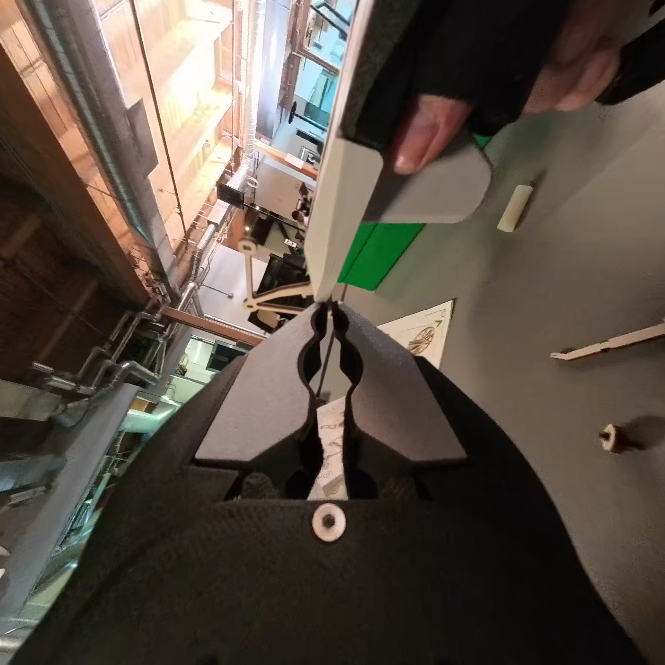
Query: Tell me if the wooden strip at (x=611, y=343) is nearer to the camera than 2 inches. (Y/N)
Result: N
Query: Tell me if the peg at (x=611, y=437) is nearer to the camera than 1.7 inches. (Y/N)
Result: N
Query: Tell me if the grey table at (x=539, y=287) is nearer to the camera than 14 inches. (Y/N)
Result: Y
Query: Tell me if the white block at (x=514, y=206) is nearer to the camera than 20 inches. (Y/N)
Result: Y
